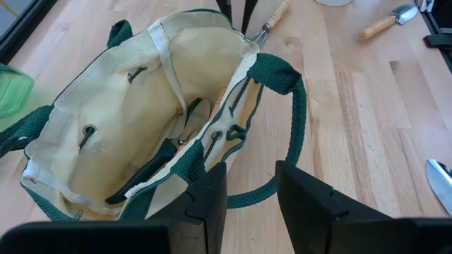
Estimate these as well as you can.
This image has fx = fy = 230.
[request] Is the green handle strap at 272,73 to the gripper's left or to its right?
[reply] Right
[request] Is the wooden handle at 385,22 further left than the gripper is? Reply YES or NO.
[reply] NO
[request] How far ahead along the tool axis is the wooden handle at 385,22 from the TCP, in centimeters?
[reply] Around 34.3 cm
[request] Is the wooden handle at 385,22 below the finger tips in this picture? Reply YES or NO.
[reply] NO
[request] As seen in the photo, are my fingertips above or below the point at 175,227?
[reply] Above
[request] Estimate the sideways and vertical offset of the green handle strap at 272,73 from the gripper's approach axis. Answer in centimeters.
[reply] 2.5 cm right / 3.5 cm up
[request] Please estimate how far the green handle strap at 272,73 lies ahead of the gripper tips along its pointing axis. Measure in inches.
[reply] Around 3.6 in
